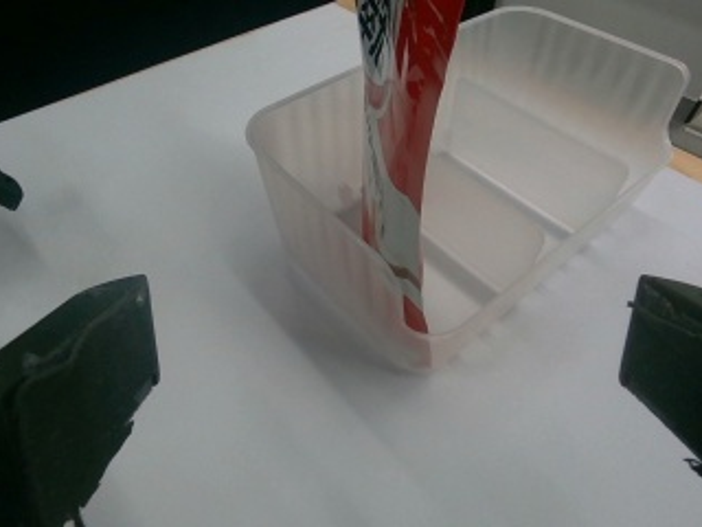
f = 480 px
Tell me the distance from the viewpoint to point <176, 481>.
21.9 cm
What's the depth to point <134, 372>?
7.8 cm
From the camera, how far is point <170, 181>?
35.0 cm
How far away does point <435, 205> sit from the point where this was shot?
28.5 cm
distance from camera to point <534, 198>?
32.2 cm
